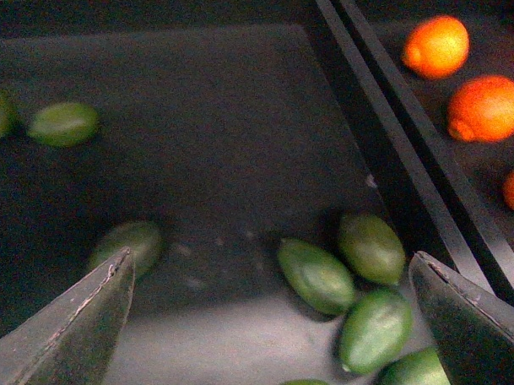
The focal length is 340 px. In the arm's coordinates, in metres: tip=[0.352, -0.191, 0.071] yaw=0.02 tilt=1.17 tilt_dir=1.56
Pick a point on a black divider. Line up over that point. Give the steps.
Black divider: at (395, 149)
Where the gripper would land: (227, 380)
Error right in the picture ≈ 0.193 m
Error up in the picture ≈ 0.243 m
Picture right, in the arm's axes = (cos(yaw), sin(yaw)) = (cos(0.02), sin(0.02)) = (1.000, 0.020)
Picture up, in the arm's axes = (-sin(yaw), cos(yaw)) = (-0.020, 1.000)
Move = error right * picture right + error up * picture up = 0.193 * (1.000, 0.020) + 0.243 * (-0.020, 1.000) = (0.188, 0.247) m
Target = tip + move = (0.352, -0.191) + (0.188, 0.247) = (0.540, 0.056) m
Distance to move = sqrt(0.188^2 + 0.247^2) = 0.310 m
Lined up already (within 0.02 m)? 0.310 >= 0.02, so no
